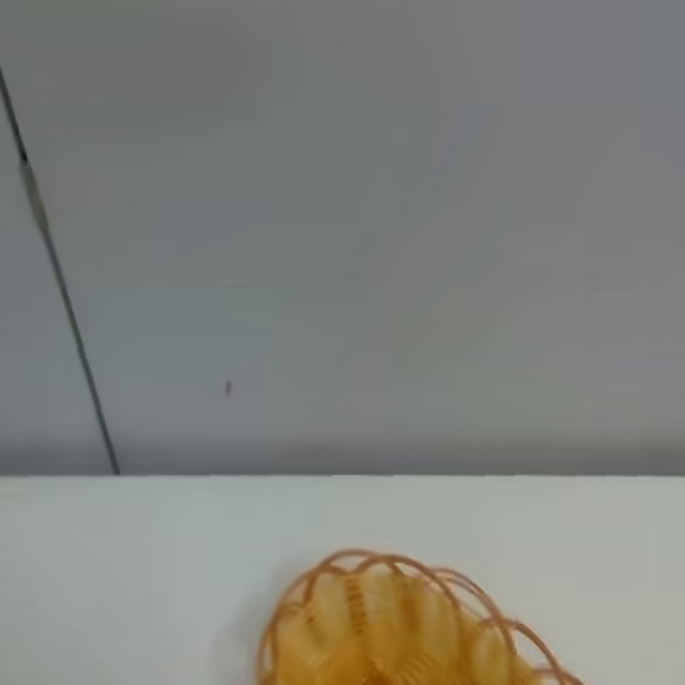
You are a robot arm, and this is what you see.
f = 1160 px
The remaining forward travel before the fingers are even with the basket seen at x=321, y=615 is 357 millimetres.
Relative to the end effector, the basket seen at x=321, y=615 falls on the right.
